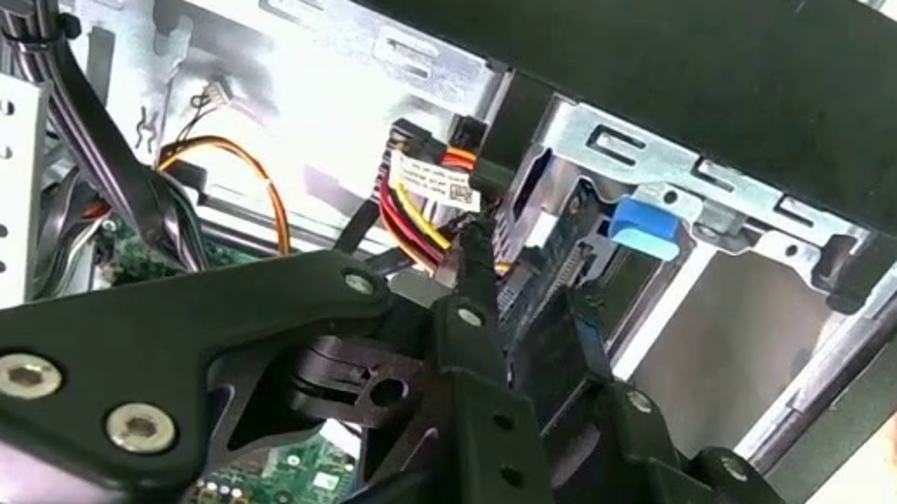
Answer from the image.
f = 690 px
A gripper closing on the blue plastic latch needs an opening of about 1.5 cm.
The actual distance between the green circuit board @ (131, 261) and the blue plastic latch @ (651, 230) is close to 25.8 cm.
